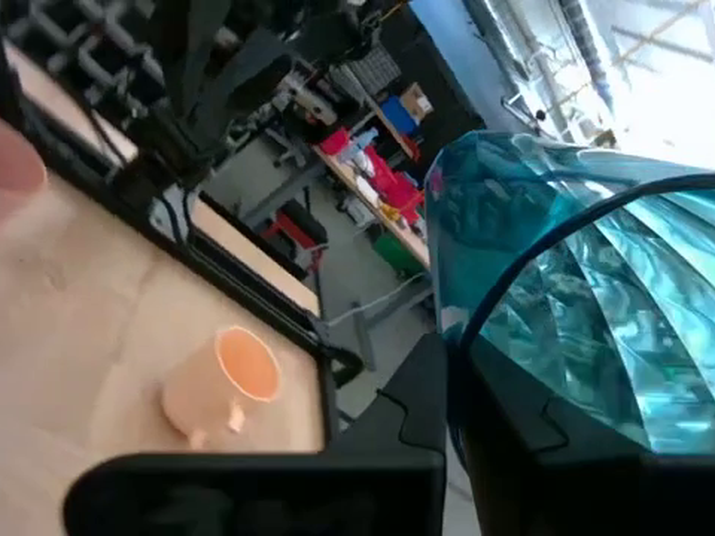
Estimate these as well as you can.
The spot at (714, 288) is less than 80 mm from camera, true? No
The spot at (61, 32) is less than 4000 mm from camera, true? Yes
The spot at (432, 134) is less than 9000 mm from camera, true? Yes
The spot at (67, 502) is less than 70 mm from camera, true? Yes
